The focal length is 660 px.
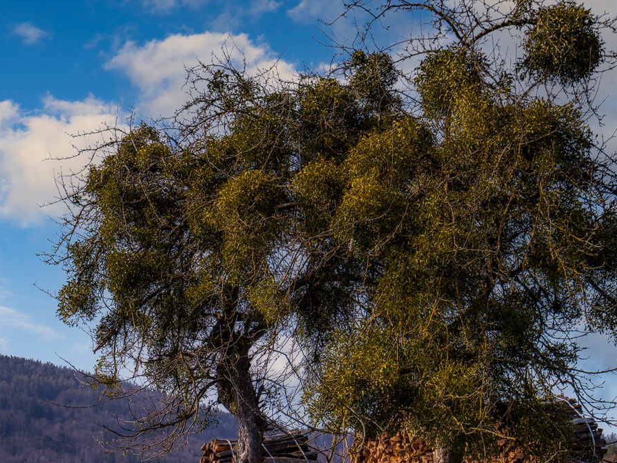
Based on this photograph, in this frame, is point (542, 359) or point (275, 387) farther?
point (275, 387)

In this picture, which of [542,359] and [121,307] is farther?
[121,307]

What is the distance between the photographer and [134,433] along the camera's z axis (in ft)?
49.1

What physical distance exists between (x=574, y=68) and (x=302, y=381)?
23.7 ft

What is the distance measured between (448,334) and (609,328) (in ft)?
9.98

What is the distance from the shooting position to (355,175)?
1150 centimetres

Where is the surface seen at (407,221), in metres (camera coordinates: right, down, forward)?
(1.63, -0.15, 10.93)

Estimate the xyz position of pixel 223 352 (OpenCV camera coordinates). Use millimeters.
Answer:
(-1835, 2596, 14043)

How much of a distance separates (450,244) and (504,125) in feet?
7.22

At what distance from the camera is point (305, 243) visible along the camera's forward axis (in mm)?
11890

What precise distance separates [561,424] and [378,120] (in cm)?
637

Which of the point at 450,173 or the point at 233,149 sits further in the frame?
the point at 233,149

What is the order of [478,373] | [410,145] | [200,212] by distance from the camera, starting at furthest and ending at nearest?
1. [200,212]
2. [410,145]
3. [478,373]

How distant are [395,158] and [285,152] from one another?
3778mm

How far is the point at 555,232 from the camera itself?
9943mm

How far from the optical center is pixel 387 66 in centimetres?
1353

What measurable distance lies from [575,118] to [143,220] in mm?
9342

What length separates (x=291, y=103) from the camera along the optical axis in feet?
46.9

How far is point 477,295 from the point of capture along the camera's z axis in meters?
10.4

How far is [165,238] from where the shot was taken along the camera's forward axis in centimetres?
1502

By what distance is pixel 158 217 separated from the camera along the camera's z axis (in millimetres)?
14715

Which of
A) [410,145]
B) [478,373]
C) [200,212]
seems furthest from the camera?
[200,212]

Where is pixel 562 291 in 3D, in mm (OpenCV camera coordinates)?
(4050, 955, 10511)
